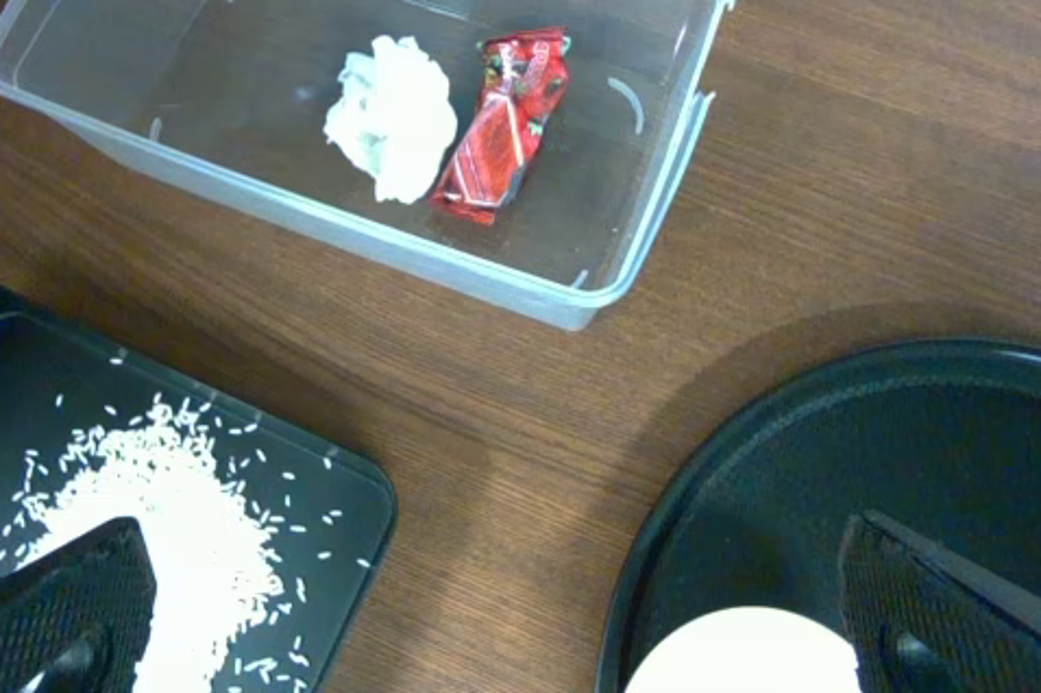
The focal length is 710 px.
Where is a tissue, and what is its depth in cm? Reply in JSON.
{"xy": [390, 123], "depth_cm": 37.4}
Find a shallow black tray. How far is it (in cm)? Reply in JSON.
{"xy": [985, 439], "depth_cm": 35.3}
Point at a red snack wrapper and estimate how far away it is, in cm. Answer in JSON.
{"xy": [525, 57], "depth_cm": 39.6}
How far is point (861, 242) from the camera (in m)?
0.39
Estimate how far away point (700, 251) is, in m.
0.39
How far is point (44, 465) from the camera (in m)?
0.36
